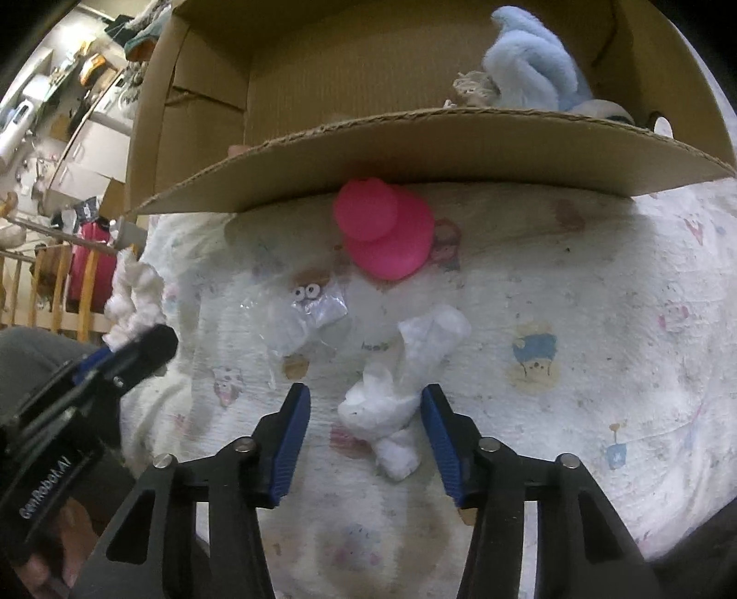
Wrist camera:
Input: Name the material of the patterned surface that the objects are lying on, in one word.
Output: Fabric
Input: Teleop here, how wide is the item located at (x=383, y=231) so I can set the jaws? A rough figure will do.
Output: I'd put it at 0.05m.
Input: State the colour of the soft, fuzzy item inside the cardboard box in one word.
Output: Blue
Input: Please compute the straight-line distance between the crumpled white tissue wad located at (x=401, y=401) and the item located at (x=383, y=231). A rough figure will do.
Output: Around 0.07m, point to point.
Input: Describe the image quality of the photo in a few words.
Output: Slightly soft and grainy
